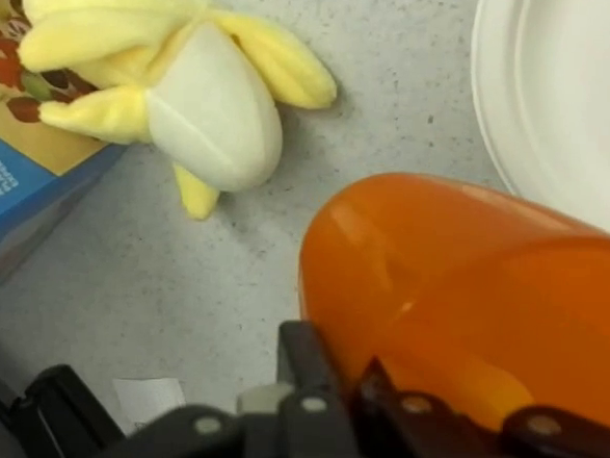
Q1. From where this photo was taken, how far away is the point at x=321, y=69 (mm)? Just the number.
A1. 303

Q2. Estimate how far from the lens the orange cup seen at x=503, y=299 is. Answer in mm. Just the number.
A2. 152

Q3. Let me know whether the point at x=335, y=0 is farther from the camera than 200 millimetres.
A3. yes

